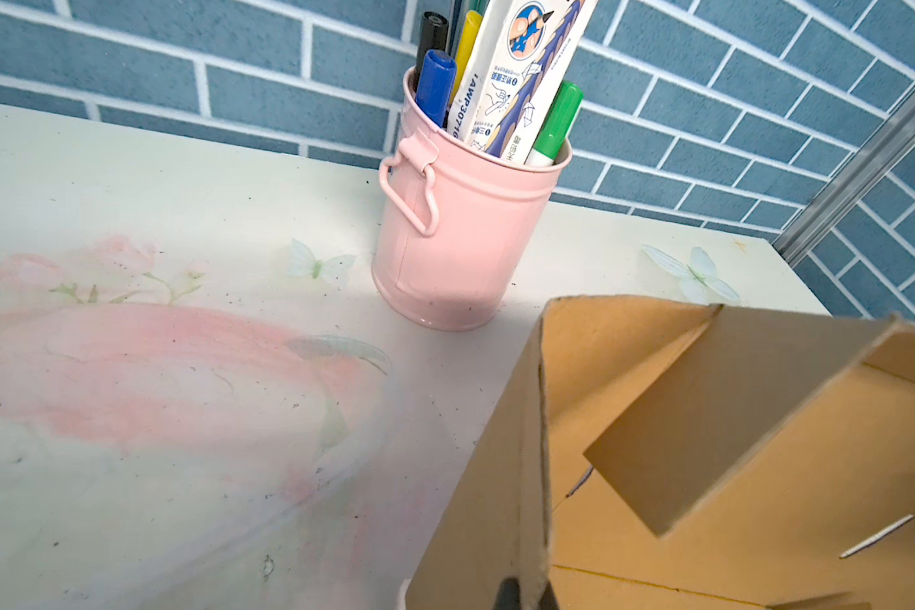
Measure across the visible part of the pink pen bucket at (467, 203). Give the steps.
Physical size ~ 8.9 cm
Edge pixels: (379, 181), (525, 246)
Size in the image = sqrt((525 - 379)**2 + (246 - 181)**2) = 160 px
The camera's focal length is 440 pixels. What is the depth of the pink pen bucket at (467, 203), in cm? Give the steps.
Depth = focal length * physical size / size in the image = 440 * 8.9 / 160 = 24.5 cm
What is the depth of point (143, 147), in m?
0.29
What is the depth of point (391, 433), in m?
0.24
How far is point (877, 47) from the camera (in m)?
0.46
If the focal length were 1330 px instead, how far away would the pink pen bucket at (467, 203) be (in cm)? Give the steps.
Depth = focal length * physical size / size in the image = 1330 * 8.9 / 160 = 74.0 cm
